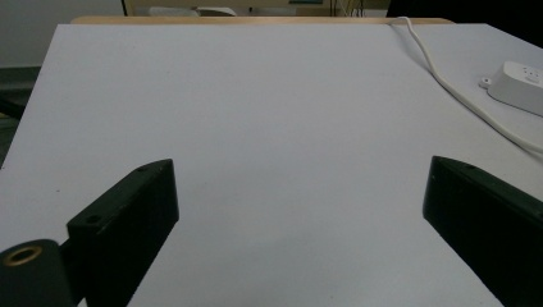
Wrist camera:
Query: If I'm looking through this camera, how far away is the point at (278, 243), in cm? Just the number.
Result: 17.6
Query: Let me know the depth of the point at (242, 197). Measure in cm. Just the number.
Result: 20.0
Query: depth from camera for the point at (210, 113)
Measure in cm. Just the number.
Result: 26.7
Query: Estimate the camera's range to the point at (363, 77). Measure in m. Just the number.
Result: 0.356
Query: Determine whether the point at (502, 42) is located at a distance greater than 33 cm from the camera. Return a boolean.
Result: True
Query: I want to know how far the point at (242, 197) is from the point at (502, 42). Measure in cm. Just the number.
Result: 62.7
